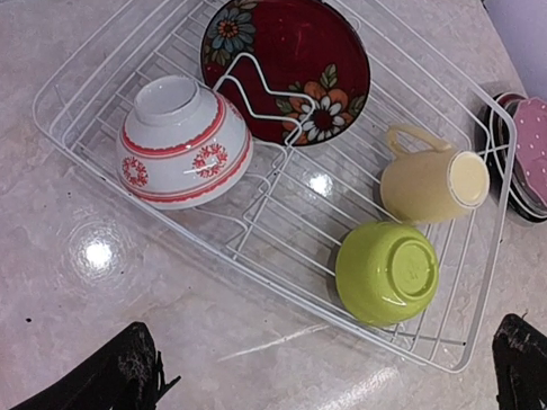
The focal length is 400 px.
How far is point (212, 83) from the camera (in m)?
0.371
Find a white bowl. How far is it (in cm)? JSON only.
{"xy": [186, 141], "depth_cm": 25.5}
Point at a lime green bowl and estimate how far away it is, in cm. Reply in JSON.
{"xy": [386, 268], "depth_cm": 34.7}
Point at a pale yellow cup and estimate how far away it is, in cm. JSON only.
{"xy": [438, 184], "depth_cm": 35.8}
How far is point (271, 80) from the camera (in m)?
0.354
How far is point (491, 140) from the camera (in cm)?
55.4
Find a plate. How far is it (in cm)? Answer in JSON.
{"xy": [308, 51], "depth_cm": 33.3}
